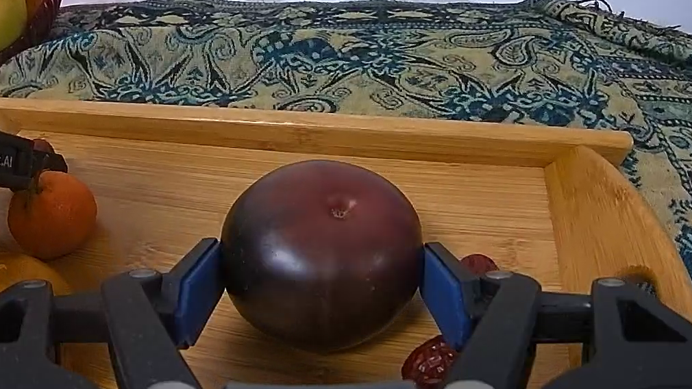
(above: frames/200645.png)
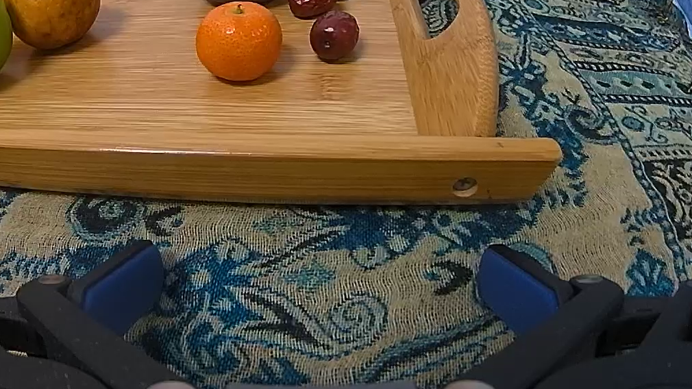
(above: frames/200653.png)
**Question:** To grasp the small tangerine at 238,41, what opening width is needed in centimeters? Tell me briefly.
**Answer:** Close to 3.7 cm.

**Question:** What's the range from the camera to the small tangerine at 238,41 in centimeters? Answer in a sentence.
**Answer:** I'd estimate 20.7 cm.

